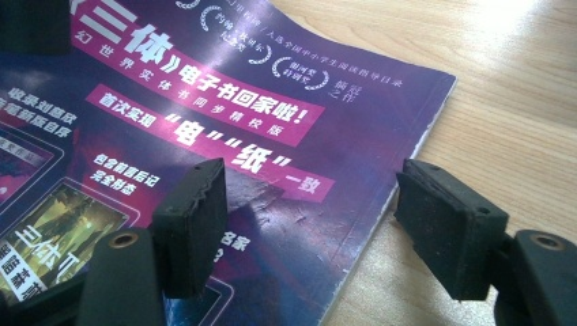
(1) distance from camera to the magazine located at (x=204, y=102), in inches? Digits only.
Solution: 5.3
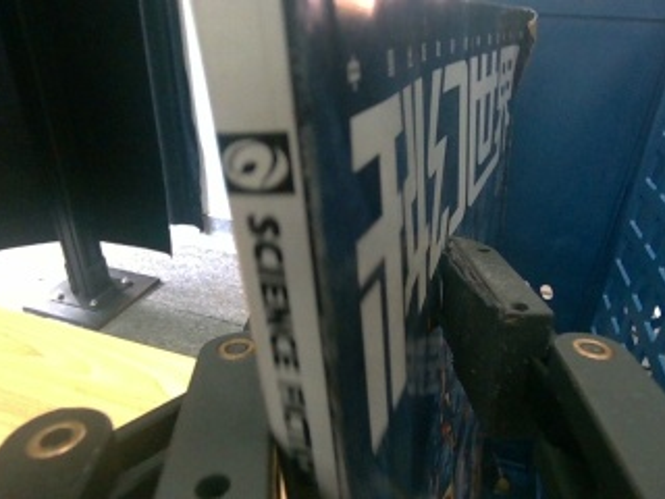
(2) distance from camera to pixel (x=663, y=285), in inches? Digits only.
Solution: 5.5
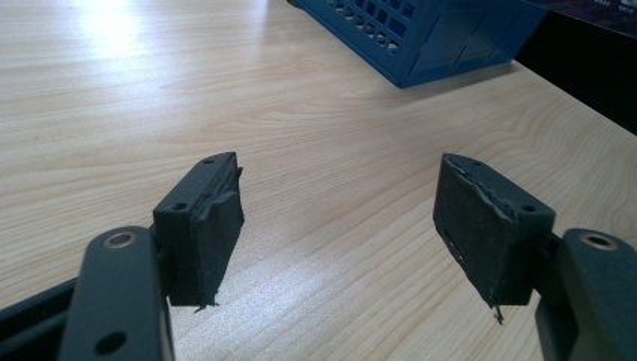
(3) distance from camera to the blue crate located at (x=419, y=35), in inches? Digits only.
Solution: 11.7
